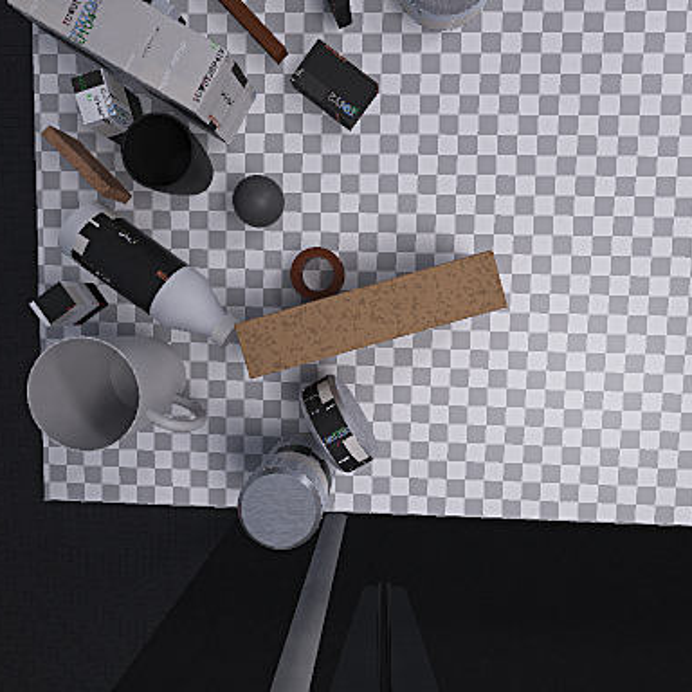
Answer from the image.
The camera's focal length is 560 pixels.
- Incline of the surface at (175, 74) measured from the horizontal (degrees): 0°
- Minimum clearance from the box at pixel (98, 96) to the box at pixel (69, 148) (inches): 1 inch
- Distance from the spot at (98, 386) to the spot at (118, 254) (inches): 5 inches
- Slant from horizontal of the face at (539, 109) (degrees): 0°
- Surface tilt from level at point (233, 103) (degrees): 90°
